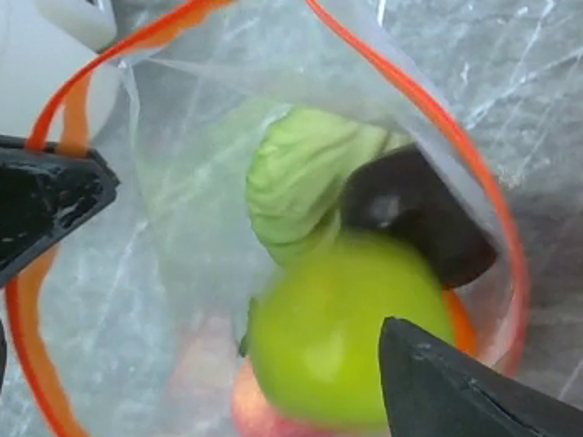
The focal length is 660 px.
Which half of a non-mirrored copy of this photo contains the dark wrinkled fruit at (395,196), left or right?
right

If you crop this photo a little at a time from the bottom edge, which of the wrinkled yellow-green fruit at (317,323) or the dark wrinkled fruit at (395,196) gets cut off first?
the wrinkled yellow-green fruit

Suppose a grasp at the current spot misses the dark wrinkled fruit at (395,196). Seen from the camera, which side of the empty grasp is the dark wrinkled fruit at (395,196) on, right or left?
right

